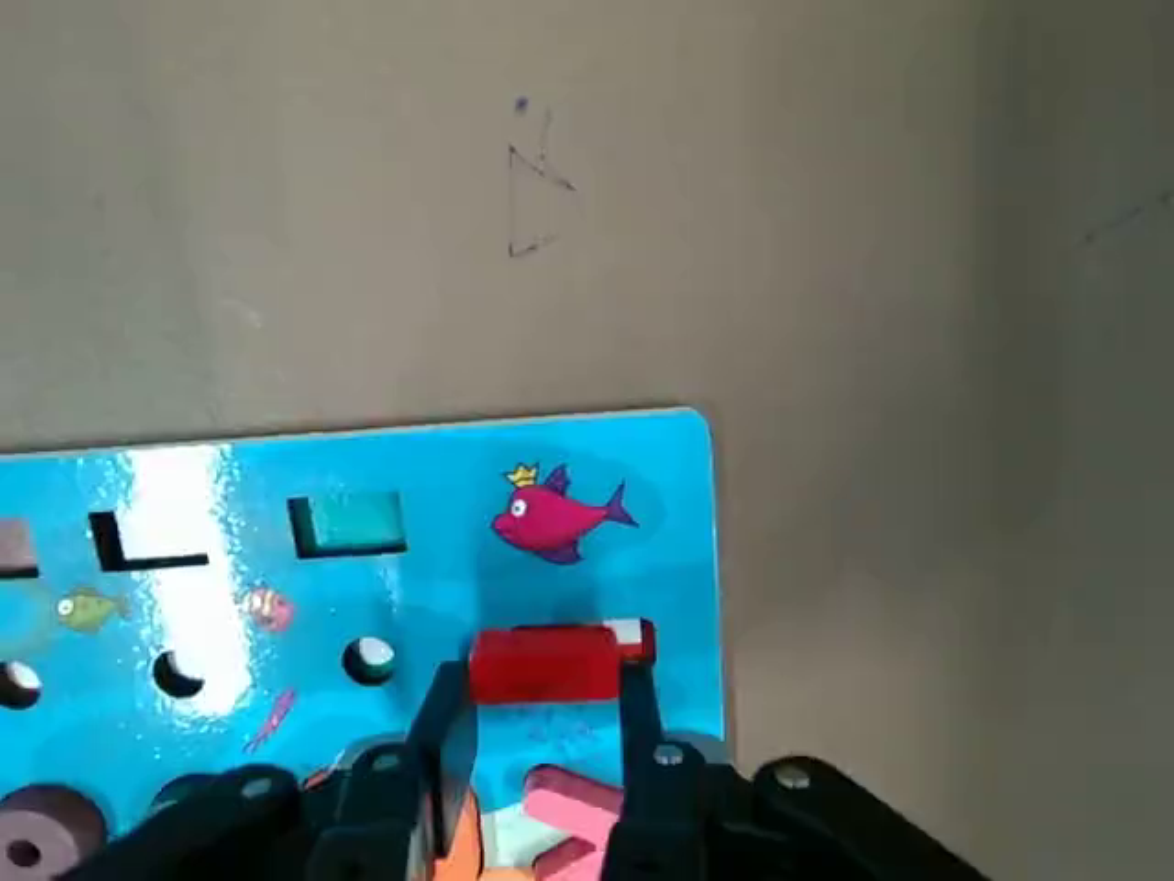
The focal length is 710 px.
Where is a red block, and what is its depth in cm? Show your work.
Pixel: (527, 665)
Edges: (470, 666), (618, 663)
Span in pixels = sqrt((618 - 470)^2 + (666 - 663)^2) = 148 px
Actual span ≈ 3.1 cm
Distance from the camera = focal length * actual span / span in pixels = 710 * 3.1 / 148 = 14.9 cm
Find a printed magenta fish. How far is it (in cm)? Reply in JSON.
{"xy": [543, 522], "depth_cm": 15.7}
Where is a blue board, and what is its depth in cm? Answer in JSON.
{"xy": [254, 619], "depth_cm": 16.2}
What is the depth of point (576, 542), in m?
0.158
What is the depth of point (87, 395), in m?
0.155
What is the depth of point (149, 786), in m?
0.171
